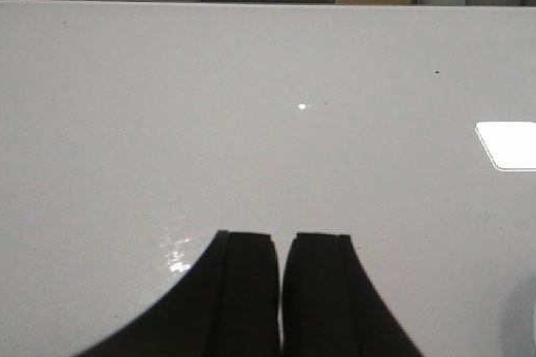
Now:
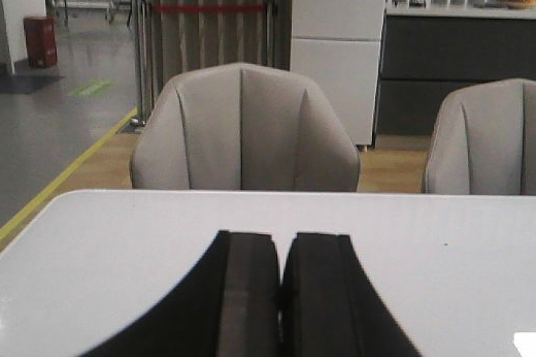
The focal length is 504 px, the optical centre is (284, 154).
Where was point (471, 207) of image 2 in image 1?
[469, 23]
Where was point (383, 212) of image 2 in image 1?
[368, 30]
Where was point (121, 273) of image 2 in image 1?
[54, 116]
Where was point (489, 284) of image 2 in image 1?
[482, 122]
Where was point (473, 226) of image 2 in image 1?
[470, 48]
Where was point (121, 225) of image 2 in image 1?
[51, 50]
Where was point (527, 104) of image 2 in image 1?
out of view
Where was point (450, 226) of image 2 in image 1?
[444, 48]
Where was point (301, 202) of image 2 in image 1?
[271, 18]
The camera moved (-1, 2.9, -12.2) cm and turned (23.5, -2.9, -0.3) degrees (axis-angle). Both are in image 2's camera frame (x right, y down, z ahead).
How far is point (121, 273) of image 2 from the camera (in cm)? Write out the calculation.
Match in image 1: (54, 116)
Lens distortion: small
With the camera's turn undone = (54, 116) rotated by (-23.5, 2.9, 0.3) degrees = (73, 327)
Disparity in y = 327 - 273 = 54 px
Pixels from centre = 327 - 154 = 173 px
Depth = (focal length · move down - pixels from centre · move ahead) / disparity = (504 · 2.9 - 173 · (-12.2)) / 54 = (1461.6 - (-2110.6)) / 54 = 3572.2 / 54 = 66.2 cm
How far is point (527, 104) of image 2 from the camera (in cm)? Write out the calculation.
Match in image 1: out of view, so can't triangulate
Depth ≈ 111.8 cm
